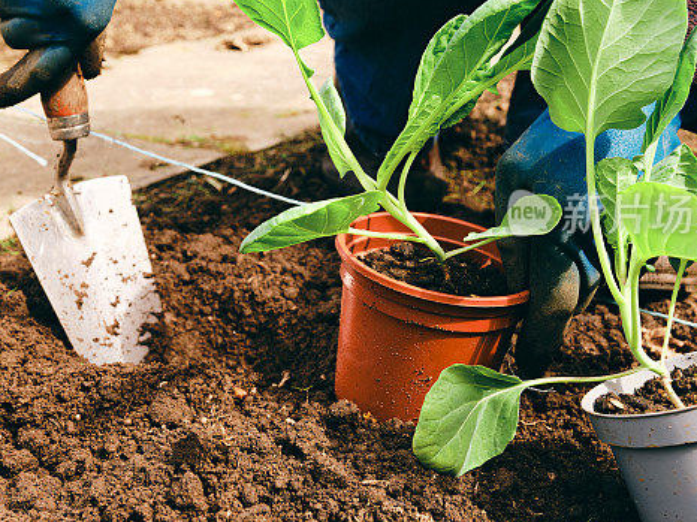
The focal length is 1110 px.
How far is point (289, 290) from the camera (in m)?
0.759
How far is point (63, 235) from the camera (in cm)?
74.5
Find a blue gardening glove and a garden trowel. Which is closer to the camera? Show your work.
Blue gardening glove: at (570, 238), depth ≈ 60.3 cm
Garden trowel: at (88, 237), depth ≈ 74.8 cm
Depths: 60.3 < 74.8
Answer: blue gardening glove
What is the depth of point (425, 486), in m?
0.578
